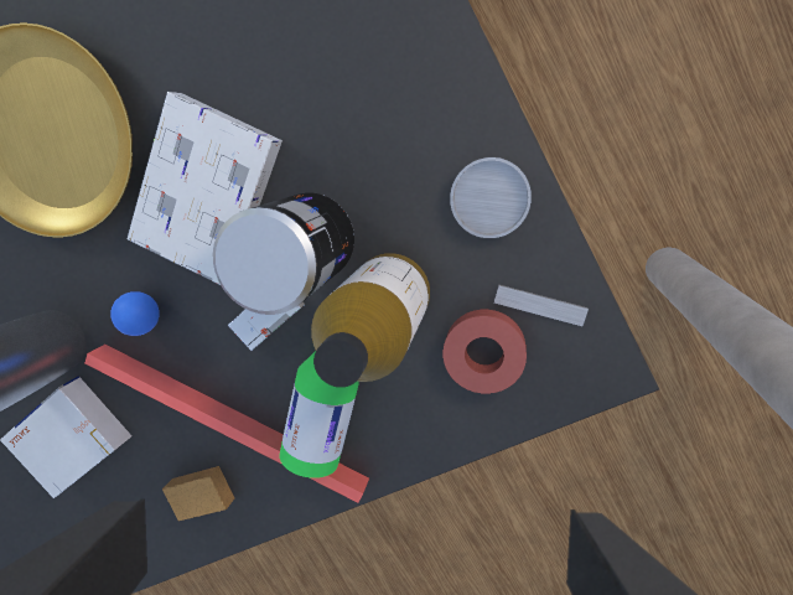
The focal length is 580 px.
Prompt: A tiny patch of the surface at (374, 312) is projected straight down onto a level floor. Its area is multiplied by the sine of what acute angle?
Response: 32 degrees

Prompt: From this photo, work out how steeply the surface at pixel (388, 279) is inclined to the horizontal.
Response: 90 degrees

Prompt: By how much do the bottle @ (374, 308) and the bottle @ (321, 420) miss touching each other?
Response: 1.3 cm

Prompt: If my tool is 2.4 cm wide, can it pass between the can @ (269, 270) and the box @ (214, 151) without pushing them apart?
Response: Nope

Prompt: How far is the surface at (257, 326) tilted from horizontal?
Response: 0 degrees

